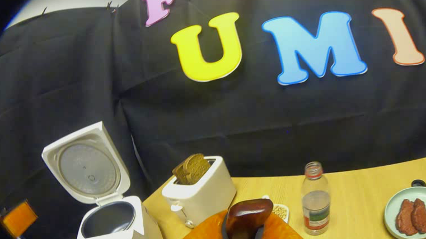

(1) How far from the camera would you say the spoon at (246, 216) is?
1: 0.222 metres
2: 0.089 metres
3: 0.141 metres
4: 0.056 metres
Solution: 2
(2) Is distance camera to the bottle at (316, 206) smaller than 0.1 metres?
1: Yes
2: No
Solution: 2
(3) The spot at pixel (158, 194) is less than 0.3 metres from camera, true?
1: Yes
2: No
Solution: 2
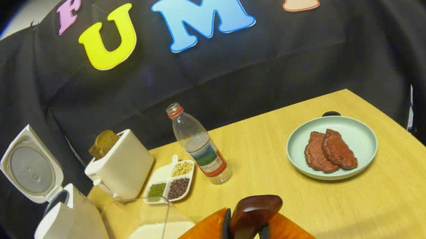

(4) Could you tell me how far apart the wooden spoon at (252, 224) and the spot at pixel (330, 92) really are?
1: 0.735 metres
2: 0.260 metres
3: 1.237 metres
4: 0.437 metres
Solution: 1
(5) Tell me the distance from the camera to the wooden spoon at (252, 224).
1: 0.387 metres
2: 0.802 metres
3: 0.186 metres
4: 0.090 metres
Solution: 4
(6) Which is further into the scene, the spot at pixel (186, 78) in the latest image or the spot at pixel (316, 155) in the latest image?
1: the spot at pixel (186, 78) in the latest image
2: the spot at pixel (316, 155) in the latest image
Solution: 1
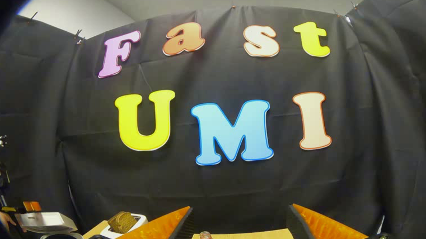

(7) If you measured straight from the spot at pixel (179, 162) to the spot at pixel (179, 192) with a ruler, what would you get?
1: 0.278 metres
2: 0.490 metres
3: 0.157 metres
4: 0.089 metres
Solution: 3
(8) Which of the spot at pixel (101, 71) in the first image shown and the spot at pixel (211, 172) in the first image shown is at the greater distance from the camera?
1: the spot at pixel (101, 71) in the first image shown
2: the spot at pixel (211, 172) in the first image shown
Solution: 1
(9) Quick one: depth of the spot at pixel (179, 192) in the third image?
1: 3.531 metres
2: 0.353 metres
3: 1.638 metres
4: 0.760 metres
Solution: 4
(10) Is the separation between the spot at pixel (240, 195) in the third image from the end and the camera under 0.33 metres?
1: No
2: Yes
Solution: 1
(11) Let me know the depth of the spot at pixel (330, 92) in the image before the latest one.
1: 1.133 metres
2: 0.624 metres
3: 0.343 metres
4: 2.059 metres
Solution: 2
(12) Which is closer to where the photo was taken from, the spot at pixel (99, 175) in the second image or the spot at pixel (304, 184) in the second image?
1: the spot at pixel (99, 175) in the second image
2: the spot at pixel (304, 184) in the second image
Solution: 2
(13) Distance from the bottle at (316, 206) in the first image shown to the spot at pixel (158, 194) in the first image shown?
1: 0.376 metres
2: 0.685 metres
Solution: 2
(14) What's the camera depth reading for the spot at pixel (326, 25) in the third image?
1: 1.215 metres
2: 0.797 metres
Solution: 2
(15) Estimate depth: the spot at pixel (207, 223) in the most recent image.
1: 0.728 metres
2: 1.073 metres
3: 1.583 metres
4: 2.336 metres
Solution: 1
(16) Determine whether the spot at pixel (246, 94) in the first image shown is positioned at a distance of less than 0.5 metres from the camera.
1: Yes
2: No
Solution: 2
